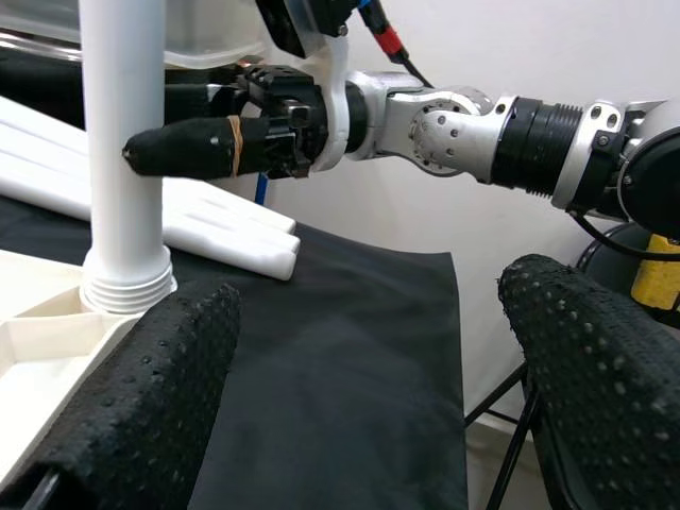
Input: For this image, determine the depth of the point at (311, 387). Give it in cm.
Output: 30.6
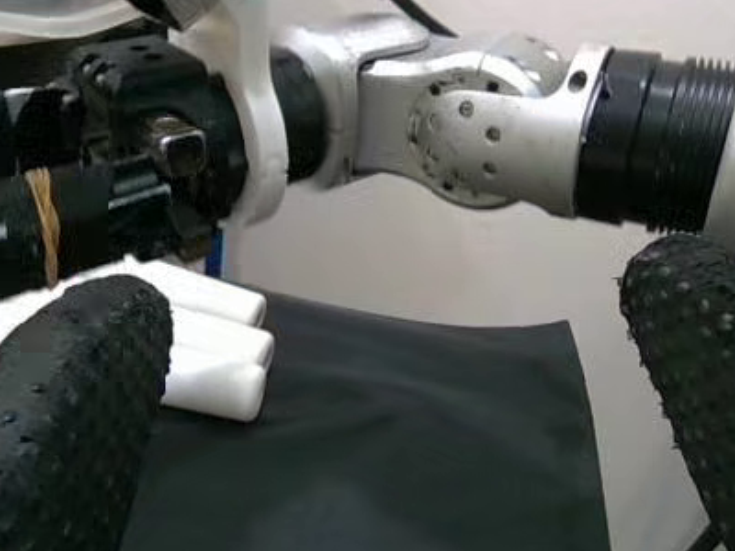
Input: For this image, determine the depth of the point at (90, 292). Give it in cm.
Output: 8.9
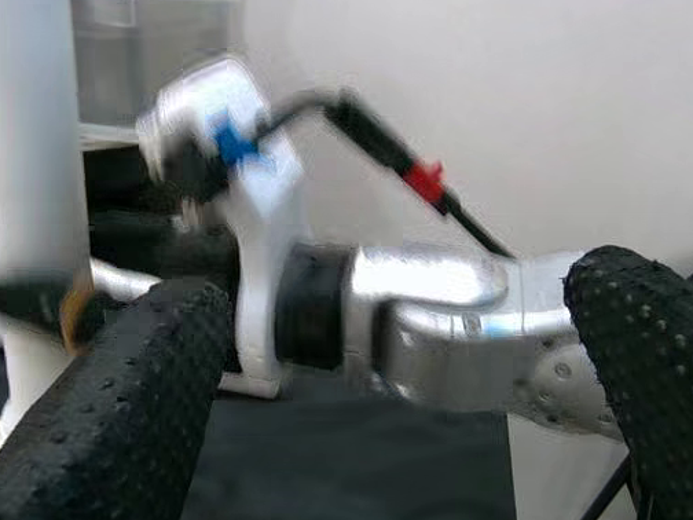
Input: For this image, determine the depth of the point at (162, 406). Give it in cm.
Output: 7.1
